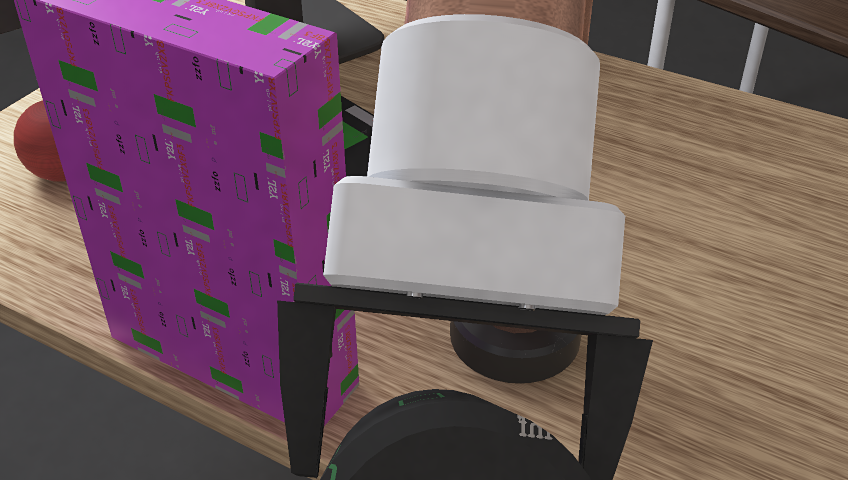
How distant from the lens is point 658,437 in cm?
69.6

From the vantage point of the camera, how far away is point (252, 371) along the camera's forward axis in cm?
68.9

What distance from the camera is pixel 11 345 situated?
1620 millimetres

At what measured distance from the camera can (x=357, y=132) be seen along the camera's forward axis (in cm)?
93.2

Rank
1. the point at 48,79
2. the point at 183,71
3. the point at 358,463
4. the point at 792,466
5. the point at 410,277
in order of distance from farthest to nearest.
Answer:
the point at 792,466 → the point at 48,79 → the point at 183,71 → the point at 410,277 → the point at 358,463

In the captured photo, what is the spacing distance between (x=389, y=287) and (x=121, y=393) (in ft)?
4.424

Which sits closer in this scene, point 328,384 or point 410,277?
point 410,277

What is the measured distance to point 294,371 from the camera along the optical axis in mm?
309

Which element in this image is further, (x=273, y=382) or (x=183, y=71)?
(x=273, y=382)

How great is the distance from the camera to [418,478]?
0.824 feet

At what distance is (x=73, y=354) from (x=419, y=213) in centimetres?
57.4

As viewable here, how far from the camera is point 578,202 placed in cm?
29.8

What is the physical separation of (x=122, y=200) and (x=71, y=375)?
1.016 m

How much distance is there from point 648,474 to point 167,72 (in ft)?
1.332

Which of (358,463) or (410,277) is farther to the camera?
(410,277)

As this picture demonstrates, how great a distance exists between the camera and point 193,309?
68.3cm

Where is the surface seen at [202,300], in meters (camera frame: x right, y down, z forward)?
(-0.149, 0.041, 0.670)

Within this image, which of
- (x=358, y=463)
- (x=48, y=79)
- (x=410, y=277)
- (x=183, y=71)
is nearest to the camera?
(x=358, y=463)

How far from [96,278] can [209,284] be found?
0.411 feet

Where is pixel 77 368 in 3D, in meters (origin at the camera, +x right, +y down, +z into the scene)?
(-0.552, 0.205, 1.581)

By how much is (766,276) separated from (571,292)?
58.4 centimetres

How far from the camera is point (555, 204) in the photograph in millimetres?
296

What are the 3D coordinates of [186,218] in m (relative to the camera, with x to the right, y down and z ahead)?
(-0.149, -0.014, 0.624)
